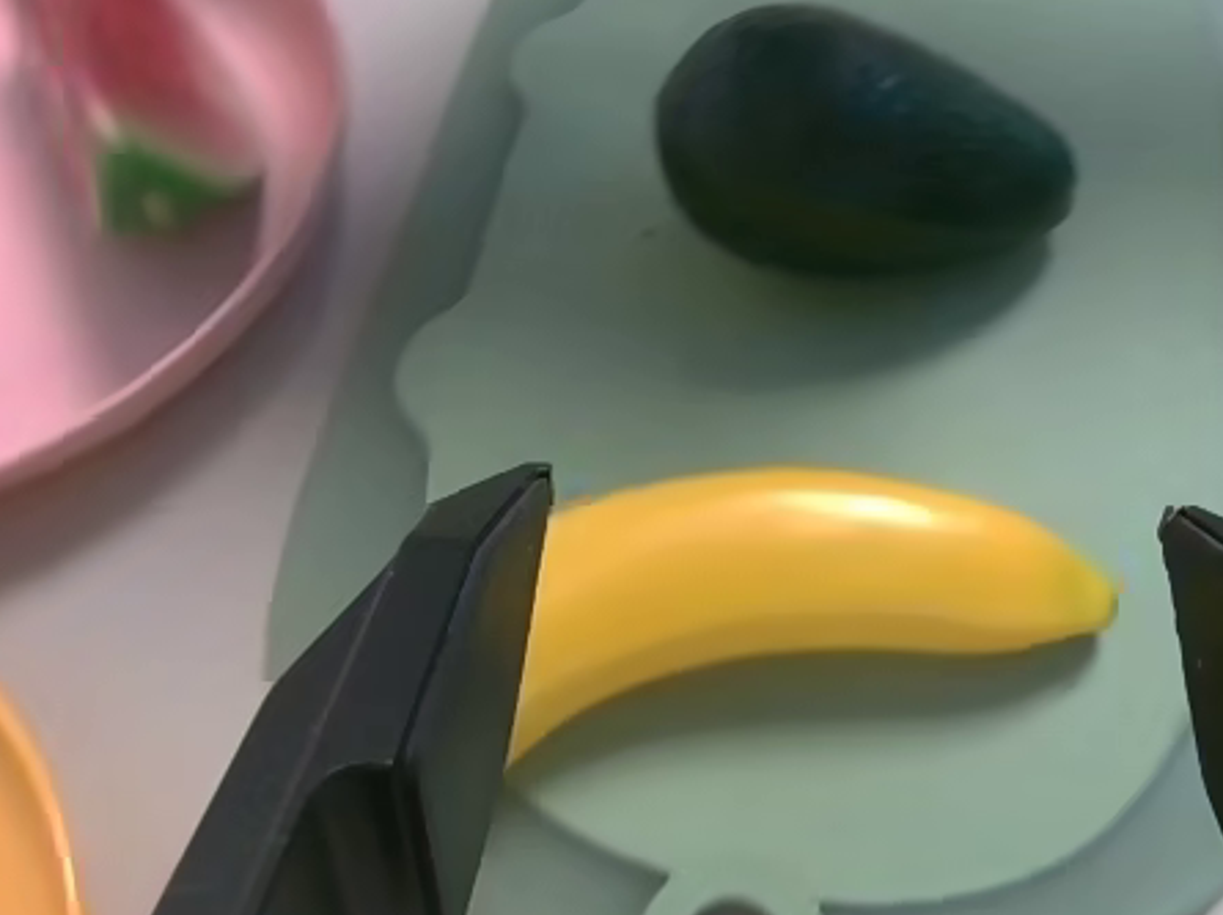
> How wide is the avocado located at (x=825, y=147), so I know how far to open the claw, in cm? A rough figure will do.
Best guess: 5 centimetres.
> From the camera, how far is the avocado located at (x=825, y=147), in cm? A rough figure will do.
The camera is 22 centimetres from the avocado located at (x=825, y=147).
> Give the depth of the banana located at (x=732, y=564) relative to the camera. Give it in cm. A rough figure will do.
Approximately 19 centimetres.
